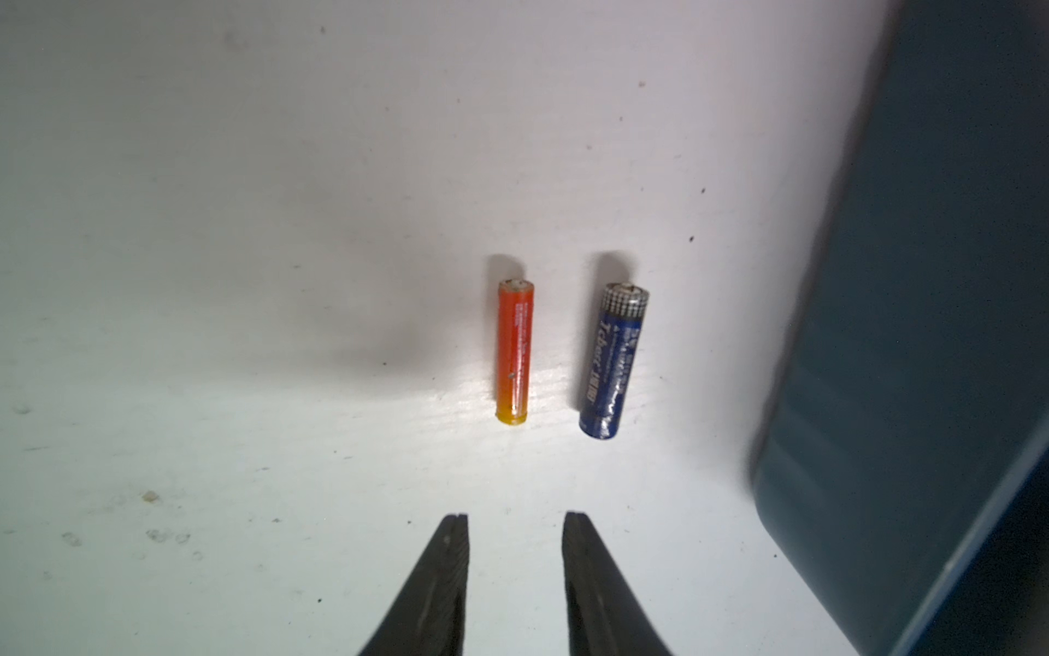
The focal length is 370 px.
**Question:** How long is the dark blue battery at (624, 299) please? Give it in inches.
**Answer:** 1.9 inches.

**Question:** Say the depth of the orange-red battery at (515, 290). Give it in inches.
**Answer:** 4.0 inches.

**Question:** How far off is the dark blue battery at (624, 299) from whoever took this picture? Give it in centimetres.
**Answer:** 10.5 centimetres.

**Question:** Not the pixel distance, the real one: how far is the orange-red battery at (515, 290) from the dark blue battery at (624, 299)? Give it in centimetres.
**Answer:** 3.1 centimetres.

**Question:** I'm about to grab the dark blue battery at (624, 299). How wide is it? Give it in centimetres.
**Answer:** 1.2 centimetres.

